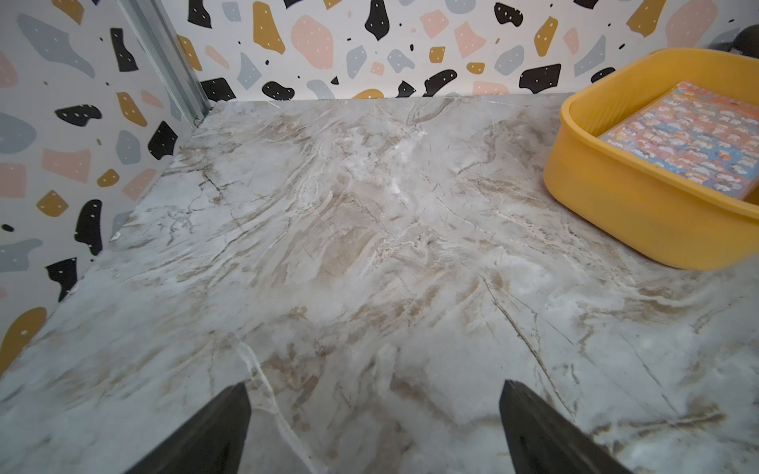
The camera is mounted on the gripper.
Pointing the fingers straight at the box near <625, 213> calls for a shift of 18 cm right and 2 cm up.
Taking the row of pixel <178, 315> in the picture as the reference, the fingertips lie below it.
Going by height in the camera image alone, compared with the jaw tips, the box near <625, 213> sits higher.
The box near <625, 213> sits 19 cm from the camera.
